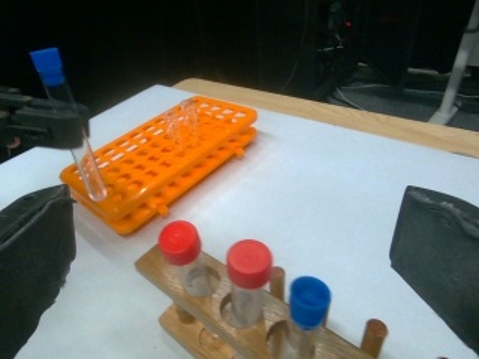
- Tell me the width of the blue cap at pixel 310,295 in the real world. [cm] Digits only.
= 1.5
- Which is at a greater distance from the camera, the blue-capped tube at pixel 45,57 or the blue cap at pixel 310,295?
= blue-capped tube
- Distance of the orange rack from the lens? [cm] Digits only.
= 36.7
